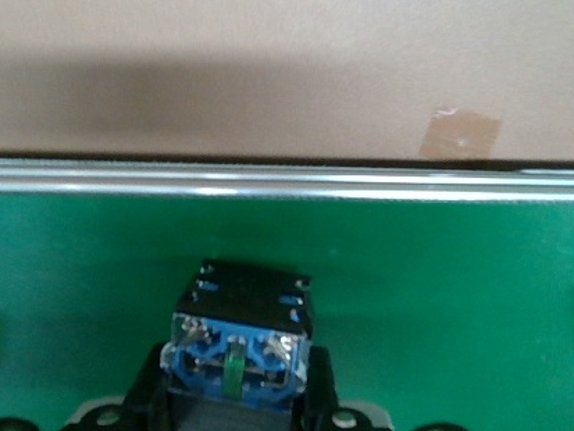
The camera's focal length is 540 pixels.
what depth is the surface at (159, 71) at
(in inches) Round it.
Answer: 8 inches
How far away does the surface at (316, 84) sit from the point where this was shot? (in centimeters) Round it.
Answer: 21 centimeters
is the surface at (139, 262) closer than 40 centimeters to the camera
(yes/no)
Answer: Yes
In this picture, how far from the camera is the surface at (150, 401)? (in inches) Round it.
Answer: 5 inches
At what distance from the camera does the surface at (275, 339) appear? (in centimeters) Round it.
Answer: 13 centimeters
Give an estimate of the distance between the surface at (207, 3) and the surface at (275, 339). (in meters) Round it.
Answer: 0.13 meters
